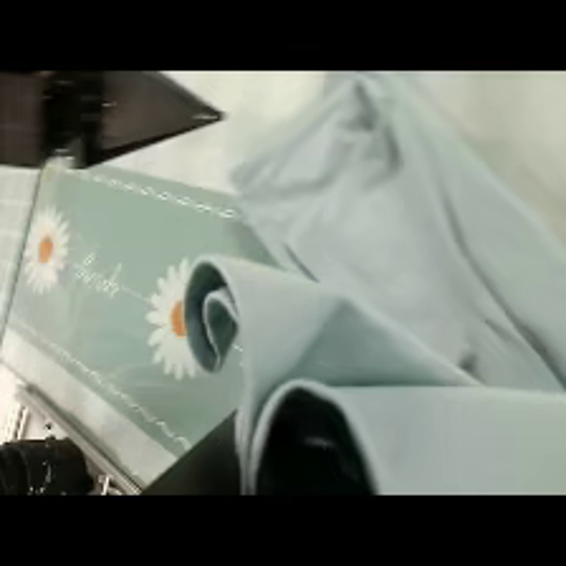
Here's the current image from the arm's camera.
Prompt: Estimate how far from the lens the point at (236, 112) is.
Response: 567 mm.

Prompt: i need the depth for the point at (433, 205)
Response: 404 mm.

Prompt: How far off is the point at (228, 109) from whoever took this picture?
Response: 575 mm.

